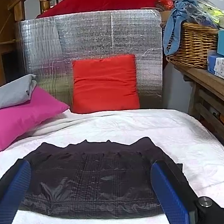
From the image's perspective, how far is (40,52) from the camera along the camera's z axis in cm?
125.1

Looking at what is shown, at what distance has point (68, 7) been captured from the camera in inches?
44.81

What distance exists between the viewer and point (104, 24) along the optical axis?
1.182 meters

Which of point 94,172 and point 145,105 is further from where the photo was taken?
point 145,105

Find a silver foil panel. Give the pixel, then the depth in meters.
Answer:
[92,43], 1.240 meters

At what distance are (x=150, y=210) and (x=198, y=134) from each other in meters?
0.498

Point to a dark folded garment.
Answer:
(92,180)

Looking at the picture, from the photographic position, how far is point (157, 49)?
47.64 inches

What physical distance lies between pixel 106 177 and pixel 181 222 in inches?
17.41

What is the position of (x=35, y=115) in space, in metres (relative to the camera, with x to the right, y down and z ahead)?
(-0.331, 0.014, 0.810)

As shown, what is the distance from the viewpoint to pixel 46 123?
0.902 meters

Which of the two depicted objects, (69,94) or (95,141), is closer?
(95,141)

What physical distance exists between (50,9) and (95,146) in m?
0.999

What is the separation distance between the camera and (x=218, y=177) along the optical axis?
55.2cm

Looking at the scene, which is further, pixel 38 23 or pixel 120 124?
pixel 38 23

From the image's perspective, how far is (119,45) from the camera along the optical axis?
4.066 ft

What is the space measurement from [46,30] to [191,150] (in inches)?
44.16

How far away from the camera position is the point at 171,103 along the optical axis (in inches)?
54.51

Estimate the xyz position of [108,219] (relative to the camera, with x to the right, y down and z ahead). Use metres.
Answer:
(-0.003, 0.268, 0.439)
